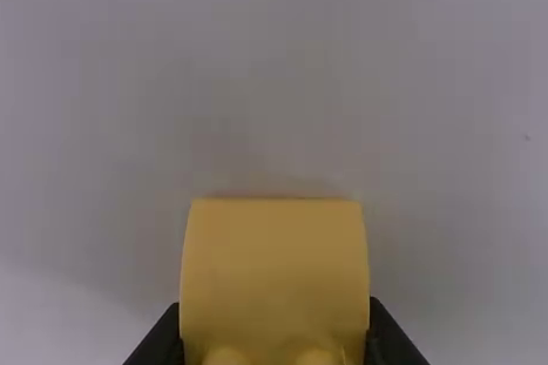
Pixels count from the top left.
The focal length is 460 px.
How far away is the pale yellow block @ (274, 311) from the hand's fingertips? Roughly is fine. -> Approximately 21 millimetres.
